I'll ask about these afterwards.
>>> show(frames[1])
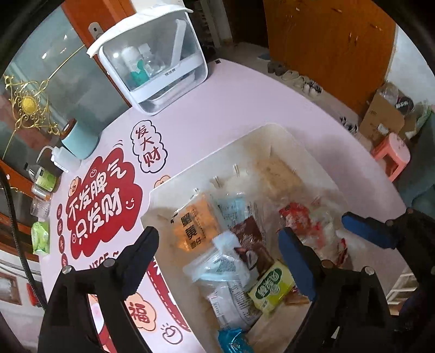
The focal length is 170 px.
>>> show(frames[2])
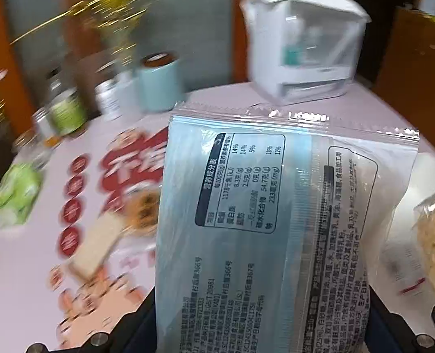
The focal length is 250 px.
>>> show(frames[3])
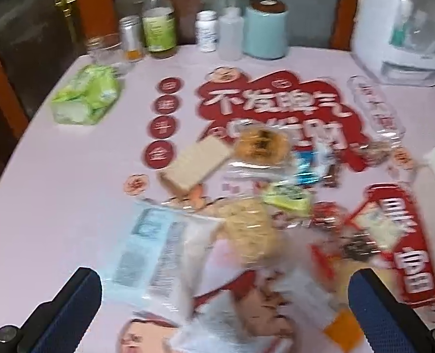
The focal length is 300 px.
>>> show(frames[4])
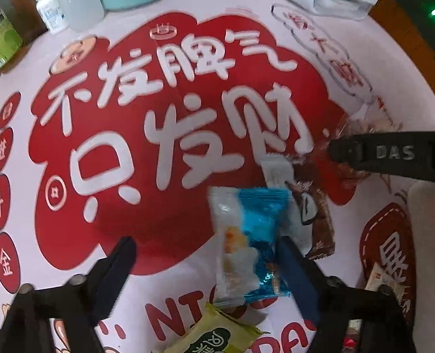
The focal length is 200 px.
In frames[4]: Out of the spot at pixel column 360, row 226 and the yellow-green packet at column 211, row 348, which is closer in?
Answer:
yellow-green packet at column 211, row 348
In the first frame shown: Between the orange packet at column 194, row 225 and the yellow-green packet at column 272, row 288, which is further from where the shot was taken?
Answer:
orange packet
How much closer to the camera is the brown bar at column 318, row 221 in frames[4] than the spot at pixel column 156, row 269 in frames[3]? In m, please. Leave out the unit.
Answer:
0.209
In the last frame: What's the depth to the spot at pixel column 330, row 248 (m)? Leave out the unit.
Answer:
0.130
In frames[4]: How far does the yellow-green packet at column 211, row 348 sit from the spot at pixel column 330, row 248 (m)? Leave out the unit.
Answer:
0.110
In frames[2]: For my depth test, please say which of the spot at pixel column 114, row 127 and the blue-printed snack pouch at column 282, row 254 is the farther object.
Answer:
spot at pixel column 114, row 127
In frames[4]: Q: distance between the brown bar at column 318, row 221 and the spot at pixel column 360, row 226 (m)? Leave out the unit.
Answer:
0.061
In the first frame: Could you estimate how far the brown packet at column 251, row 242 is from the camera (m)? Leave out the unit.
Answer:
0.181
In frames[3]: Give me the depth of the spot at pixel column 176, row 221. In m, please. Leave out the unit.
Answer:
0.379
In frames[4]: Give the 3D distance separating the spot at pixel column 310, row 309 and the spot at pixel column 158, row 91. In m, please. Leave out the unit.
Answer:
0.190
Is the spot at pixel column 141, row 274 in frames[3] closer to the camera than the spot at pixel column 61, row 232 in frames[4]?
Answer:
No
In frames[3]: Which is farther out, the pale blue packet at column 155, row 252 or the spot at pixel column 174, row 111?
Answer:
spot at pixel column 174, row 111
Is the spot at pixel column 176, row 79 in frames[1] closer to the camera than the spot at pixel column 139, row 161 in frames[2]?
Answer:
Yes
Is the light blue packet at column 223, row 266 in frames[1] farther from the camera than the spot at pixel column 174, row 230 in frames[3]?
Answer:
No
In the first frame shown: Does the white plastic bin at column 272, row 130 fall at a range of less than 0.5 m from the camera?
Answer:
Yes
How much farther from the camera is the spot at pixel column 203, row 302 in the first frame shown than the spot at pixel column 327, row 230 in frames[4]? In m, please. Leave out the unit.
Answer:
0.065
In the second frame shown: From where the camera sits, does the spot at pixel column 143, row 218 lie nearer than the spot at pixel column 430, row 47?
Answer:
Yes
